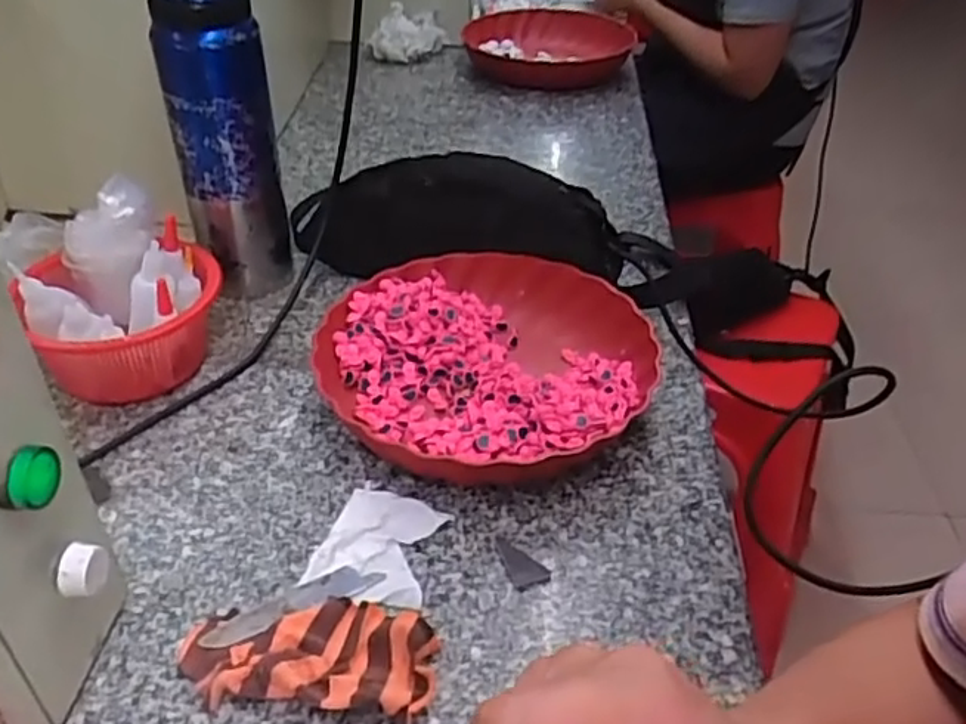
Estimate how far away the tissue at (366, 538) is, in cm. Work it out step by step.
Edge pixels: (307, 560), (422, 600)
Actual size ≈ 7.4 cm
Apparent size = √((422 - 307)² + (600 - 560)²) = 122 px
Focal length ≈ 840 px
Distance = focal length × actual size / apparent size = 840 × 7.4 / 122 = 51.0 cm
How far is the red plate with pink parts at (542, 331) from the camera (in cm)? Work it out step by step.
Edge pixels: (311, 368), (661, 368)
Actual size ≈ 25.9 cm
Apparent size = 661 - 311 = 350 px
Distance = focal length × actual size / apparent size = 840 × 25.9 / 350 = 62.2 cm
